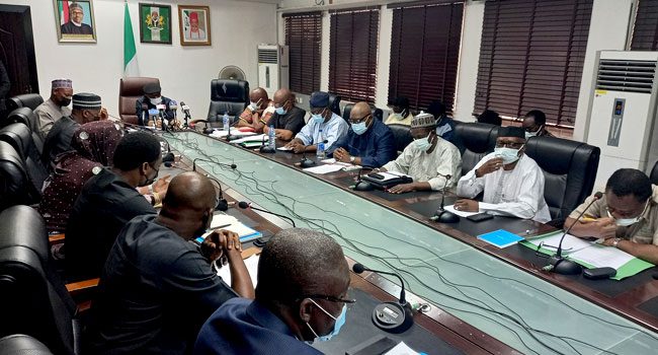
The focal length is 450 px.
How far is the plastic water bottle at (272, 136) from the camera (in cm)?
408.2
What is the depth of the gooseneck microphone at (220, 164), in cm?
354.7
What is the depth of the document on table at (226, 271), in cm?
160.1
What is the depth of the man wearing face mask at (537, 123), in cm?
363.8
